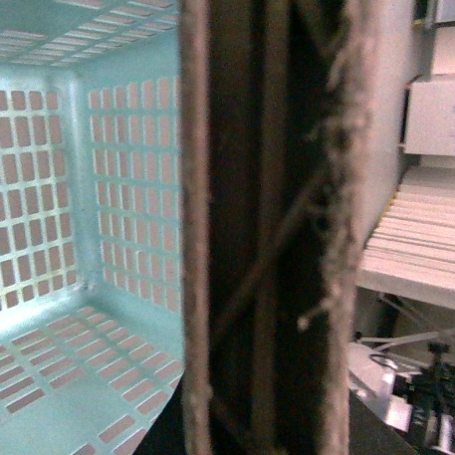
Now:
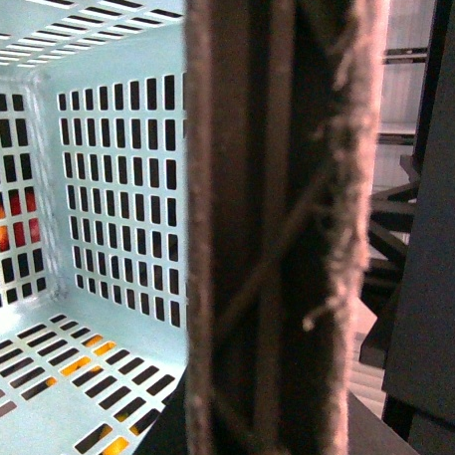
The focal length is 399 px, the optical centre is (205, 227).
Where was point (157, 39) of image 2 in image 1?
out of view
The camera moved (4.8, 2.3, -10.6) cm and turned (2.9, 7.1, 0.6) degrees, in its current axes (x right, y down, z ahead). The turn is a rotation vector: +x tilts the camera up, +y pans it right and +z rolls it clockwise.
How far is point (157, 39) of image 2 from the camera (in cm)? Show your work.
Match in image 1: out of view, so can't triangulate
Estimated depth ≈ 25.2 cm
